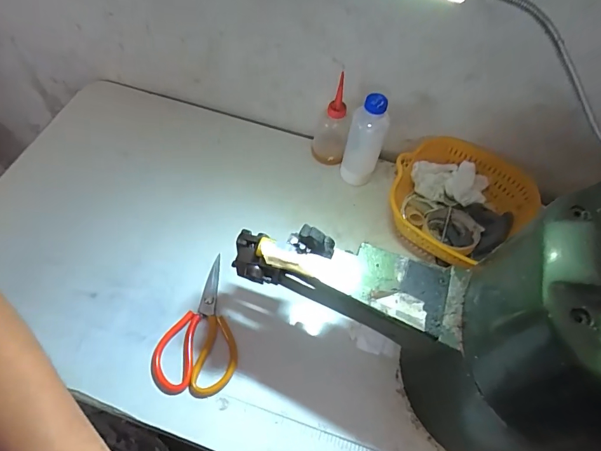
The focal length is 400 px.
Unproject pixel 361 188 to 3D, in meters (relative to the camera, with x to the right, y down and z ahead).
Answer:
(0.108, -0.066, 0.712)

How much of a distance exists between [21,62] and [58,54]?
0.129 metres

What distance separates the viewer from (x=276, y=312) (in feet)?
1.932

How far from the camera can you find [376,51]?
23.06 inches

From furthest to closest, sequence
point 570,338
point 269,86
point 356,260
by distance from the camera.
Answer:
point 269,86 → point 356,260 → point 570,338

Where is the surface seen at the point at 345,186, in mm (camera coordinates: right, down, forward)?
(80, -69, 713)

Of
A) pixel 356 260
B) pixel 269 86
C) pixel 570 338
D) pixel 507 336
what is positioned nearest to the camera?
pixel 570 338

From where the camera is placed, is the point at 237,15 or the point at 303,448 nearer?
the point at 303,448

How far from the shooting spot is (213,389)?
1.719 ft

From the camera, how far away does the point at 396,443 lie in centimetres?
51.7

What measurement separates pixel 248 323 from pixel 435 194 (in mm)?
370

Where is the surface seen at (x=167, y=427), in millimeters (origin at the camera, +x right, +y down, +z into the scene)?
(-166, 253, 502)

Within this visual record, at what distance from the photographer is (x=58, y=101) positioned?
0.954 m

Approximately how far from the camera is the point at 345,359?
554 millimetres

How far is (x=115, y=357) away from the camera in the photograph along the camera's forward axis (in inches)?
21.22

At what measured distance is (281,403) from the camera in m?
0.527

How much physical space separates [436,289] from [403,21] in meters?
0.355

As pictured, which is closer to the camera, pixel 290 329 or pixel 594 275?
pixel 594 275

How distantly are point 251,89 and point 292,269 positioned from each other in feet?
1.490

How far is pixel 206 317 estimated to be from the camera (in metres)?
0.572

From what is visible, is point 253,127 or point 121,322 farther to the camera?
point 253,127

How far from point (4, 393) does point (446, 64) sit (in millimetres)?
597
